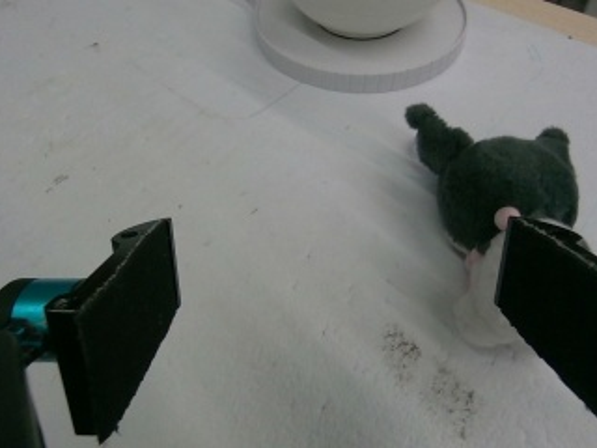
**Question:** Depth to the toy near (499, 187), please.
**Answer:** 17.5 cm.

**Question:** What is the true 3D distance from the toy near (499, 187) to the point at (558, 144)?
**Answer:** 6.7 cm.

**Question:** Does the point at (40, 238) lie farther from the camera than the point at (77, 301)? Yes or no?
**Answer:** Yes.

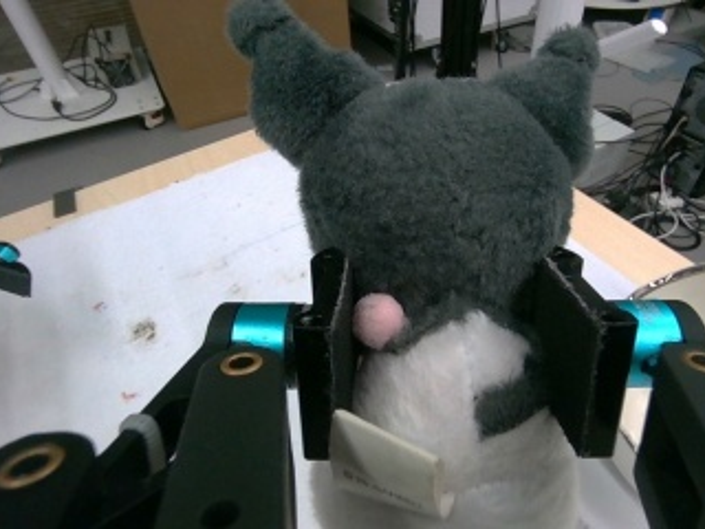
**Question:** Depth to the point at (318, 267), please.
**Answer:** 8.2 cm.

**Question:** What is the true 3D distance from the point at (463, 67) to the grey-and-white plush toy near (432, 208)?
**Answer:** 136.2 cm.

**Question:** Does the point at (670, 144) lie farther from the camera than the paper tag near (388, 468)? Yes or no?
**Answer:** Yes.

